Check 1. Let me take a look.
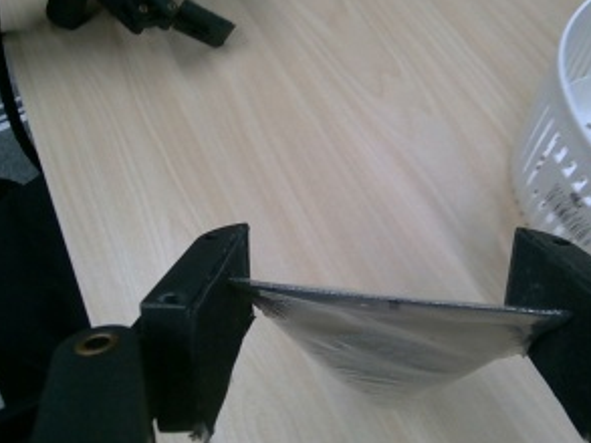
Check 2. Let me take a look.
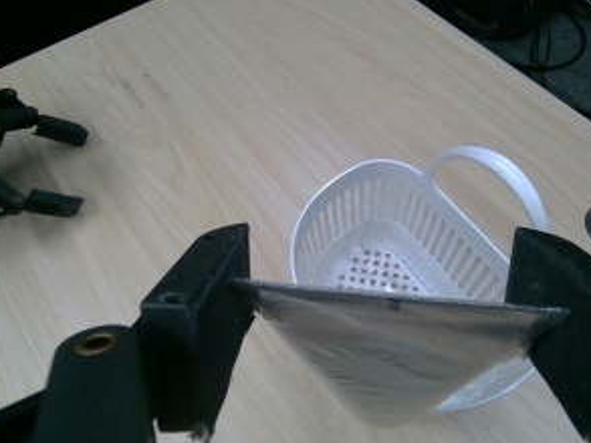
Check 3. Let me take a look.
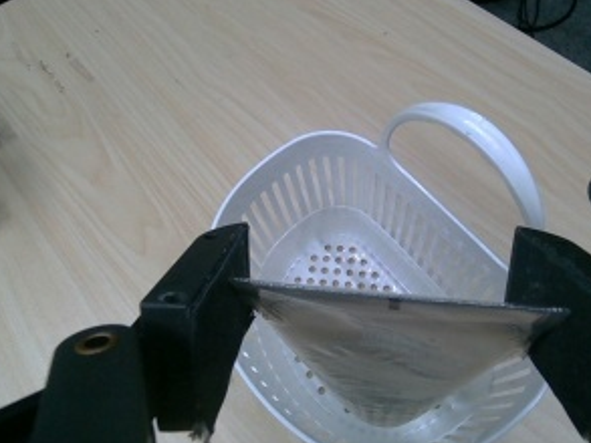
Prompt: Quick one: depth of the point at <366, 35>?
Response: 15.6 inches

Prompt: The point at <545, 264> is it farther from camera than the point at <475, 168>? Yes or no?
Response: No

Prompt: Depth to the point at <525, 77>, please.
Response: 13.9 inches

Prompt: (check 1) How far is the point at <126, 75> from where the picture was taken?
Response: 13.8 inches

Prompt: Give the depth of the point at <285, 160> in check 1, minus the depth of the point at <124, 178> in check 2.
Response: -5.1 inches

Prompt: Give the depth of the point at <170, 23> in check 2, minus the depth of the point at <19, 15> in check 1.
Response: 5.6 inches

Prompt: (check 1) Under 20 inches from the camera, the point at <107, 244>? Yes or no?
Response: Yes

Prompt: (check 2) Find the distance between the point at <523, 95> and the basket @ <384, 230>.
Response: 9.1 inches

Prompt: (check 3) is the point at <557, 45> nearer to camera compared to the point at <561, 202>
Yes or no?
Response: No

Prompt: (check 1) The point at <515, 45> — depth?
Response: 12.2 inches

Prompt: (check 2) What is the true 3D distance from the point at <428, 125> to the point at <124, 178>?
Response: 11.8 inches

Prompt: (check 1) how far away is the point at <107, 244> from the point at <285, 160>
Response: 5.0 inches

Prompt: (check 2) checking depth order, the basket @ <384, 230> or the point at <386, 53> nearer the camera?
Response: The basket @ <384, 230>

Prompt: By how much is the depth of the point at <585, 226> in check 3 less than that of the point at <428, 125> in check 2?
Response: 5.5 inches

